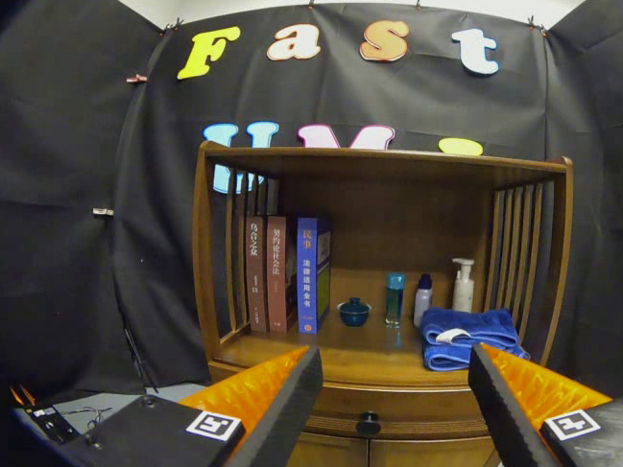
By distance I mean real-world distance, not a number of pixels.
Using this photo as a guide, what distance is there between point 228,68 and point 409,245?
1136 millimetres

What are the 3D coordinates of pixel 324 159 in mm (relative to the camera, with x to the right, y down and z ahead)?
(16, -122, 448)

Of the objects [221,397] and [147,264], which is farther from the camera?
[147,264]

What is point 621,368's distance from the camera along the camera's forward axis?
1.579 feet

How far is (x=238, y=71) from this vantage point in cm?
115.4

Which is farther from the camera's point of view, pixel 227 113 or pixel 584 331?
pixel 227 113

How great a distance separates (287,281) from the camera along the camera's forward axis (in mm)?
634

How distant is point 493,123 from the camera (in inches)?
36.73

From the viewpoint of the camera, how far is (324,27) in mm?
1085

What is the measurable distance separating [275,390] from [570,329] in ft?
3.749

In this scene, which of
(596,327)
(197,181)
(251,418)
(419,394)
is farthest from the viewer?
(596,327)

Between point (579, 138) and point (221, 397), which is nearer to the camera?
point (221, 397)

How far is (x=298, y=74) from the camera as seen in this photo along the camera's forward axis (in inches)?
43.90

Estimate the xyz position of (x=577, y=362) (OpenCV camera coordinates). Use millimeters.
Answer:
(854, 538, 694)

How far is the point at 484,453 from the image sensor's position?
1.215 feet

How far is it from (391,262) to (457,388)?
1.331 feet

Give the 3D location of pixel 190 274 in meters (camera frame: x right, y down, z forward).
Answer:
(-0.527, 0.197, 1.268)

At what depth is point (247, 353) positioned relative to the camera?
52.1cm

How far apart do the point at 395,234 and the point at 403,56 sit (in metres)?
0.868

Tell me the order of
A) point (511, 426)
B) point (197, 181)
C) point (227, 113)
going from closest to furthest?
point (511, 426)
point (197, 181)
point (227, 113)

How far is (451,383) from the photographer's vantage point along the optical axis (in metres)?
0.392

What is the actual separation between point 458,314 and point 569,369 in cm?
74.1

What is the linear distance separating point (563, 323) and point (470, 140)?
83.2 centimetres
